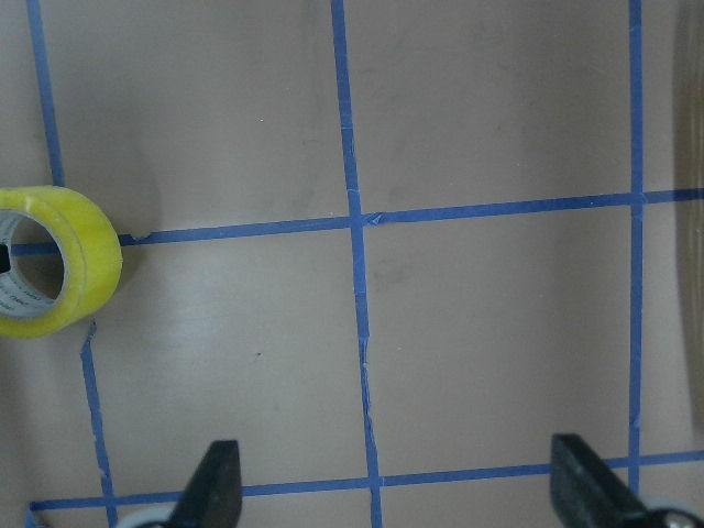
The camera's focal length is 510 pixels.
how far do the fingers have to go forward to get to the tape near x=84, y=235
0.219 metres

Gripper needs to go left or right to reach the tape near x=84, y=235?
Left

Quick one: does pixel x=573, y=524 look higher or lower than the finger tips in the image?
Lower

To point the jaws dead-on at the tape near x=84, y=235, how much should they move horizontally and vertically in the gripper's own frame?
0.211 metres left / 0.059 metres up

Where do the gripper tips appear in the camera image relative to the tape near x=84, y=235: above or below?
Below

